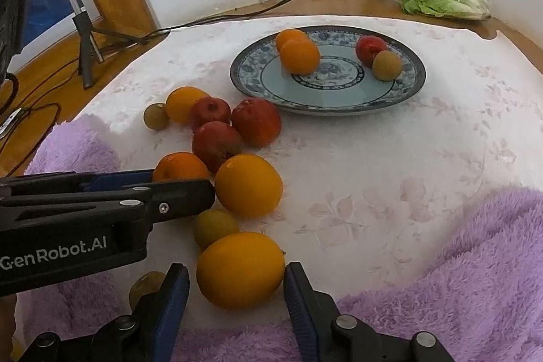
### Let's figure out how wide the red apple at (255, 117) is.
2.8 cm.

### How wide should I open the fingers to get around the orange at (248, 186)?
3.5 cm.

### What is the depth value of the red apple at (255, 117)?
16.5 cm.

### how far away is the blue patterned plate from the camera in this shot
20.2 cm.

